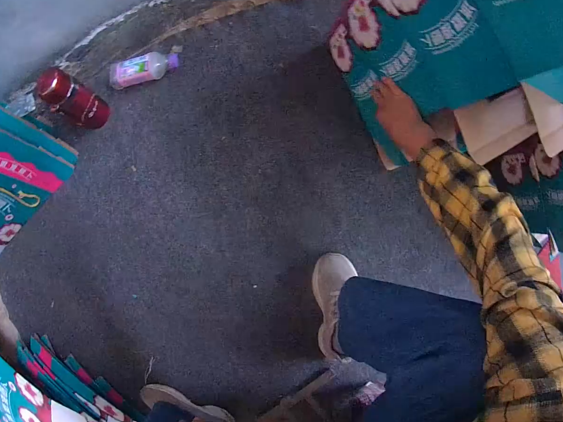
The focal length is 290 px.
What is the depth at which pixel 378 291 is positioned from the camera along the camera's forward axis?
396 millimetres

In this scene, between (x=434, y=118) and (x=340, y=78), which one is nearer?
(x=434, y=118)

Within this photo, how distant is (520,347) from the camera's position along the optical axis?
0.14 m

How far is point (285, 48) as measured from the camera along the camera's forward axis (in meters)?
0.62

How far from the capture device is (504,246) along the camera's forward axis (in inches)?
8.15

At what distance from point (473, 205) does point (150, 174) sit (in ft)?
1.97

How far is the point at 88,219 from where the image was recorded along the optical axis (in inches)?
22.79

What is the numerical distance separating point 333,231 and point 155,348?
516 mm

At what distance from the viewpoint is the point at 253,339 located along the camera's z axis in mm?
622

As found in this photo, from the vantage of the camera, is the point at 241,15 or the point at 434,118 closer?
the point at 434,118

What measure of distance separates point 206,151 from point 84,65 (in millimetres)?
379

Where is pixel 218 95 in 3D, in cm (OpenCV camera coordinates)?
(-14.5, -25.9, 61.0)

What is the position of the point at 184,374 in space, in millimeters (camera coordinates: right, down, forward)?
(-251, 401, 610)

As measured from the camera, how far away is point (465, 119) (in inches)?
13.45

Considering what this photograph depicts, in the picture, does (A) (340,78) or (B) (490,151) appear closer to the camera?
(B) (490,151)

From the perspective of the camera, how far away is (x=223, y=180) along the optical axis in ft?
2.01

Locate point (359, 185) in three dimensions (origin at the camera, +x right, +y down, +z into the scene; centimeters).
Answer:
(17.7, -5.7, 63.9)

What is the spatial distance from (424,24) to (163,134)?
0.55 m

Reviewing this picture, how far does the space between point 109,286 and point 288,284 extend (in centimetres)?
43.0

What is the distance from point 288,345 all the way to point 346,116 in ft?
1.81

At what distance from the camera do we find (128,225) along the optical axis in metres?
0.59
